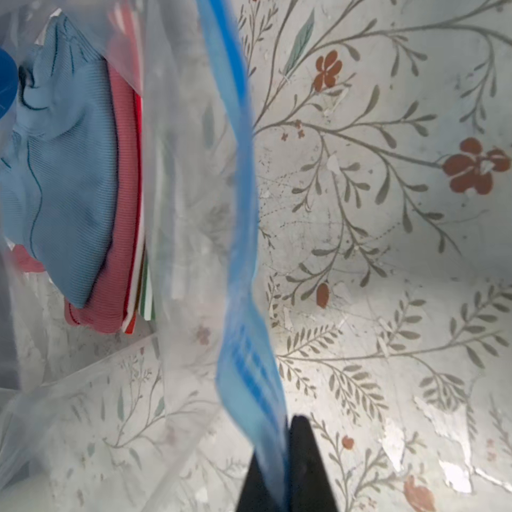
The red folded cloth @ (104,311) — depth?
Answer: Approx. 231 millimetres.
